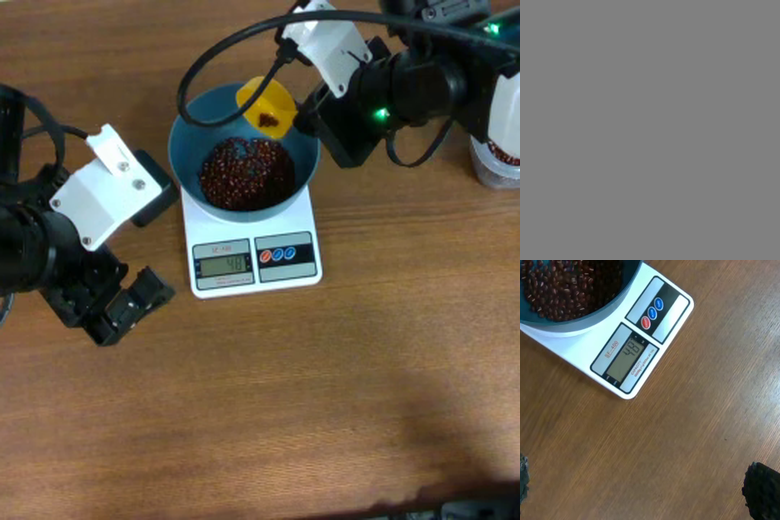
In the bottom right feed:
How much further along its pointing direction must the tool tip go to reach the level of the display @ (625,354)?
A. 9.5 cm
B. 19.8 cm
B

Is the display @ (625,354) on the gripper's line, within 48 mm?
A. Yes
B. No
A

